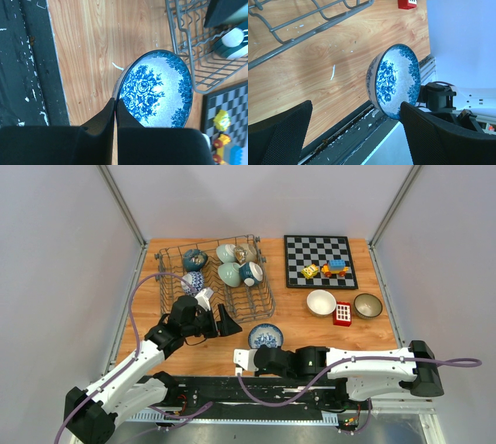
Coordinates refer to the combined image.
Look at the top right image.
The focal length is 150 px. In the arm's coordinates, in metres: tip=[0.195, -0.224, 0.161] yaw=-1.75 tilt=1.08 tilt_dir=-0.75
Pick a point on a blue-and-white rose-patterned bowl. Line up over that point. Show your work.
Blue-and-white rose-patterned bowl: at (395, 81)
Spot straight below the gripper: (294, 91)
Offset right in the picture ≈ 0.141 m
Offset up in the picture ≈ 0.020 m
Picture right, in the arm's axes = (cos(yaw), sin(yaw)) = (cos(-1.75), sin(-1.75)) = (-0.178, -0.984)
Picture up, in the arm's axes = (-sin(yaw), cos(yaw)) = (0.984, -0.178)
Move = offset right × picture right + offset up × picture up = 0.141 × (-0.178, -0.984) + 0.020 × (0.984, -0.178) = (-0.005, -0.142) m
New position = tip + move = (0.195, -0.224) + (-0.005, -0.142) = (0.190, -0.366) m
Distance to move = √((-0.005)² + (-0.142)²) = 0.142 m
Lined up to begin with (within 0.02 m)? 0.142 ≥ 0.02, so no
